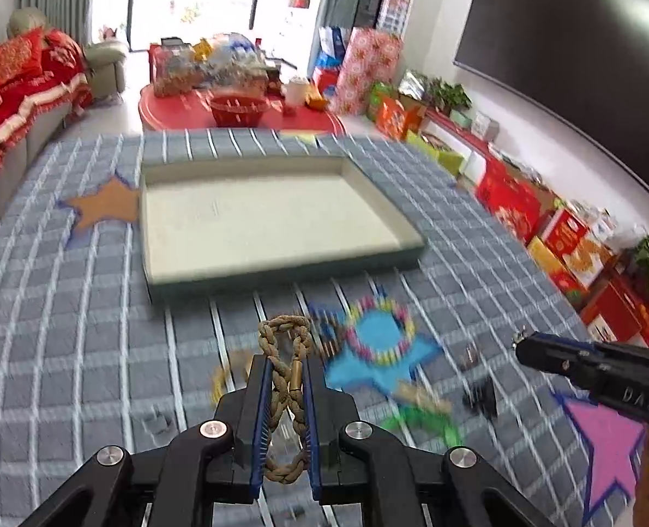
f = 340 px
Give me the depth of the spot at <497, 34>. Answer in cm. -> 163.2 centimetres
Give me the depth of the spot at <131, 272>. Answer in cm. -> 27.4 centimetres
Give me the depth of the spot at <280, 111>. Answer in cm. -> 104.0 centimetres
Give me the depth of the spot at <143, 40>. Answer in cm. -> 327.3 centimetres
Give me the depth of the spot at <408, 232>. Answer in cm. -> 38.9 centimetres
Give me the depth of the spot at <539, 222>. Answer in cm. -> 143.3 centimetres
